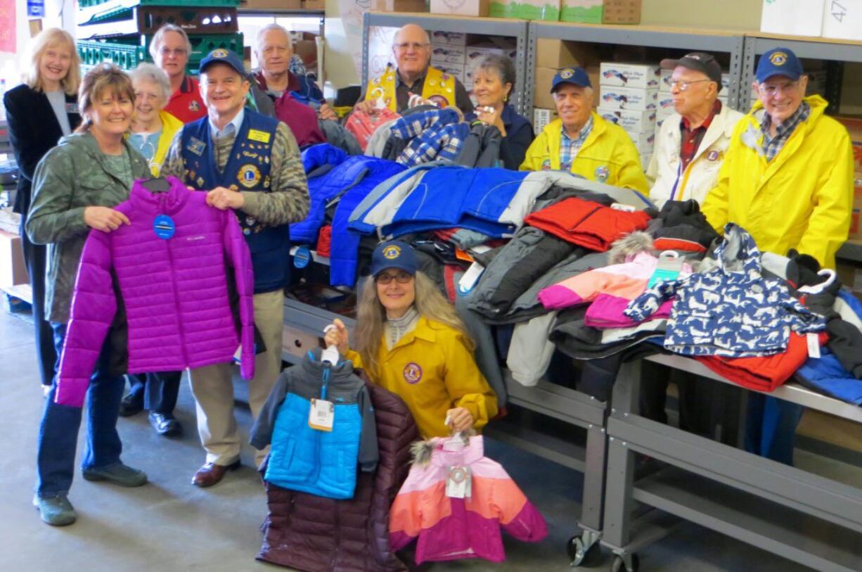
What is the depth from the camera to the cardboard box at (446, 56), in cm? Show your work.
Edge pixels: (431, 55), (465, 57)
Actual size parallel to the image plane ≈ 20.0 cm
Size in pixels = √((465 - 431)² + (57 - 55)²) = 34 px
Focal length ≈ 1030 px
Distance from the camera = focal length × actual size / size in pixels = 1030 × 20.0 / 34 = 605.9 cm
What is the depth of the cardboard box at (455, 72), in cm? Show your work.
Edge pixels: (435, 62), (470, 82)
Actual size parallel to the image plane ≈ 23.5 cm
Size in pixels = √((470 - 435)² + (82 - 62)²) = 40 px
Distance from the camera = focal length × actual size / size in pixels = 1030 × 23.5 / 40 = 605.1 cm
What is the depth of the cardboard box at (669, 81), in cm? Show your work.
Edge pixels: (661, 77), (729, 82)
Actual size parallel to the image plane ≈ 32.7 cm
Size in pixels = √((729 - 661)² + (82 - 77)²) = 68 px
Distance from the camera = focal length × actual size / size in pixels = 1030 × 32.7 / 68 = 495.3 cm
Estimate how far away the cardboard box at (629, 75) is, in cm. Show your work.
Edge pixels: (599, 74), (660, 77)
Actual size parallel to the image plane ≈ 29.8 cm
Size in pixels = √((660 - 599)² + (77 - 74)²) = 61 px
Distance from the camera = focal length × actual size / size in pixels = 1030 × 29.8 / 61 = 503.2 cm
